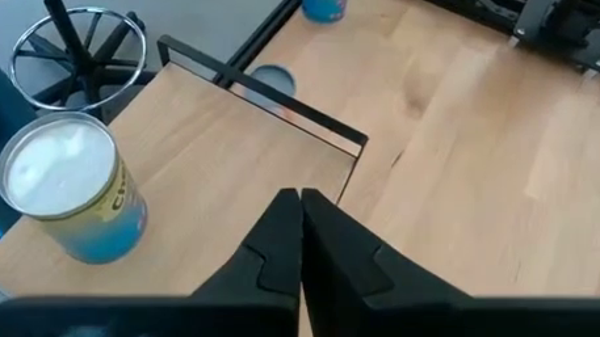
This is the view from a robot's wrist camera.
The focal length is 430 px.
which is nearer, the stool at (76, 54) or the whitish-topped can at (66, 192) The whitish-topped can is closer.
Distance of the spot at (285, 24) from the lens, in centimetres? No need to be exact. I'd estimate 63cm.
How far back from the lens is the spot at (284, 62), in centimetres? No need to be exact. 59cm from the camera.
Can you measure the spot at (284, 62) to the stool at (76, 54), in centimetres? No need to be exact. Best guess: 99cm.
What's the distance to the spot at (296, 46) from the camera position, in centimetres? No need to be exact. That's 61cm.
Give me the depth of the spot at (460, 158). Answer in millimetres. The camera is 547mm from the spot at (460, 158).
